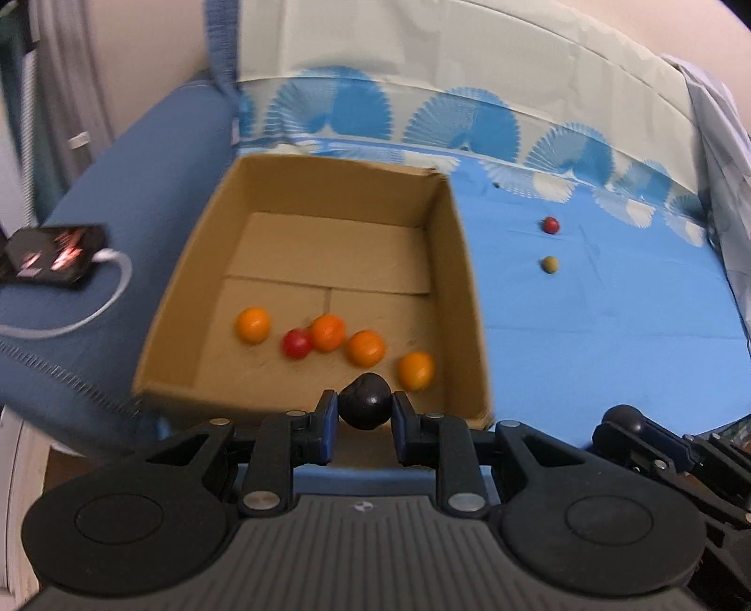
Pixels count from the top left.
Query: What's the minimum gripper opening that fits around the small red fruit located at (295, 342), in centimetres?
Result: 3.2 cm
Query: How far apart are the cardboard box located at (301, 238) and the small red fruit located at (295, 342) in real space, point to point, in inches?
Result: 7.2 in
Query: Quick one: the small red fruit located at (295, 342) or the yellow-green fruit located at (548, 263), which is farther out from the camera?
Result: the yellow-green fruit
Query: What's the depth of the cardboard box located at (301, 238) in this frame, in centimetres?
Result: 47.7 cm
